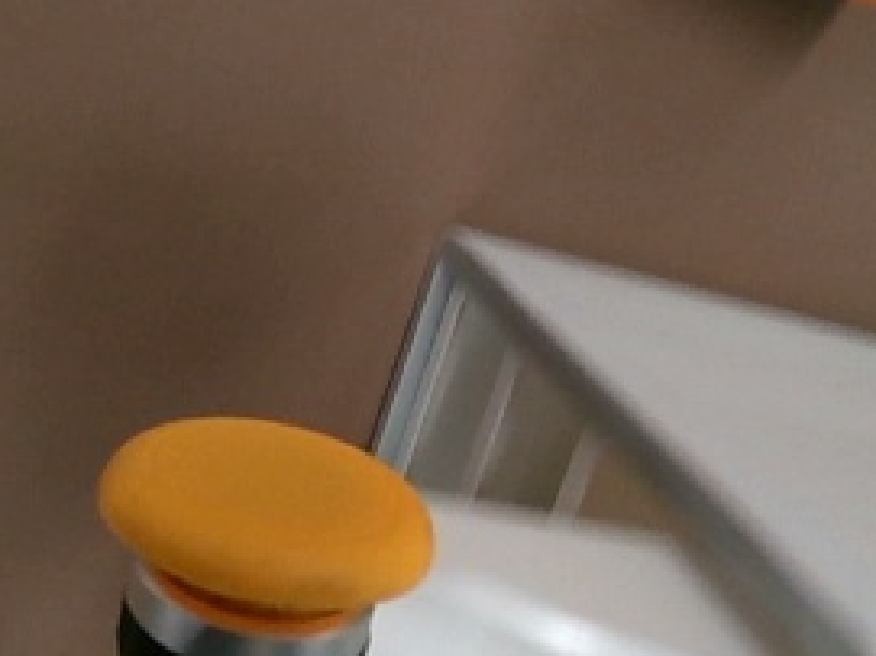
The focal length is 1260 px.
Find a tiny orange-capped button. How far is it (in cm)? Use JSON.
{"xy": [269, 518], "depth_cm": 13.9}
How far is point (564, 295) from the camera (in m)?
0.39
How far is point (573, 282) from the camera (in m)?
0.42
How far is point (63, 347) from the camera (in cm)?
45.6
